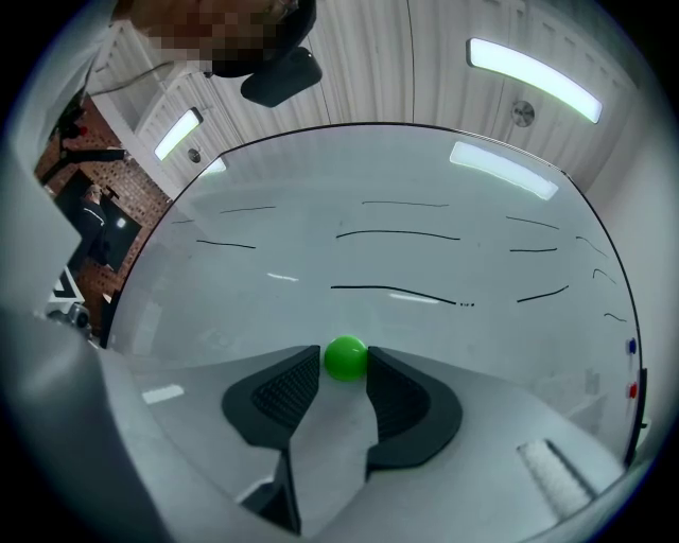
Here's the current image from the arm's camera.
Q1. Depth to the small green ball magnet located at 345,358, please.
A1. 9.4cm

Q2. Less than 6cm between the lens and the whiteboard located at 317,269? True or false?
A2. false

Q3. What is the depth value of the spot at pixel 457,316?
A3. 9.7cm

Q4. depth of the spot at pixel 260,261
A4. 14.4cm

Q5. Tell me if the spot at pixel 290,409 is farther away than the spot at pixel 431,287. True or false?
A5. false

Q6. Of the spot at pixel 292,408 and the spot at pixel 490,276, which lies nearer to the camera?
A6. the spot at pixel 292,408

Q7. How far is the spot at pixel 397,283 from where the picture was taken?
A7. 11.7cm

